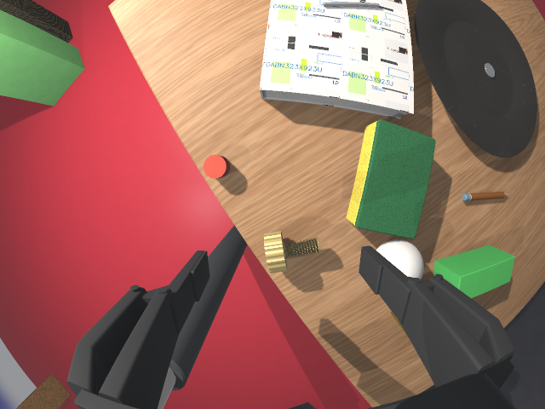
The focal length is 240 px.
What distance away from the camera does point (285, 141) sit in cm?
23.1

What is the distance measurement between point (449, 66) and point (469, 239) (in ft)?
0.710

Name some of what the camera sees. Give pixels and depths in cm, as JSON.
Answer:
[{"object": "sponge", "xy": [391, 180], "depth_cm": 19.5}, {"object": "book", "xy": [340, 55], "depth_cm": 18.8}, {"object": "pen", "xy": [483, 196], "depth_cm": 22.0}, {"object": "bolt", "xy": [278, 253], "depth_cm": 20.7}, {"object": "ball", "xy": [403, 256], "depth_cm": 19.3}, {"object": "cap", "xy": [216, 166], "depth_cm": 21.9}]

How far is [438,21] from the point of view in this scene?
191 millimetres

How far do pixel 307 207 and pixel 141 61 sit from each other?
25.2 cm

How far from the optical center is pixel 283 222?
0.242m

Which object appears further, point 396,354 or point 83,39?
point 83,39

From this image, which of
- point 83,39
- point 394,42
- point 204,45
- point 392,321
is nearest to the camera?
point 394,42

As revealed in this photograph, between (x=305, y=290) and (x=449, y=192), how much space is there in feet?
0.658

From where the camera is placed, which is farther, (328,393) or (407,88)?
(328,393)

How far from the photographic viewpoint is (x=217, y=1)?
20.9 centimetres

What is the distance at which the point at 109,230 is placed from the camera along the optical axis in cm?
111.8

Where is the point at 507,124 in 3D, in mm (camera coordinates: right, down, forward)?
(315, -107, 205)

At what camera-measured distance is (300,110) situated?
22.6 cm

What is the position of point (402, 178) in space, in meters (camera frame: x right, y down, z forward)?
(0.115, -0.023, 0.195)

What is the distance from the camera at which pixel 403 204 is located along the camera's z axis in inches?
7.78

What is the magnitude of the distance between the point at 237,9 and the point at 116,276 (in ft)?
4.660

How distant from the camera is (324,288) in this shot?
0.251 metres
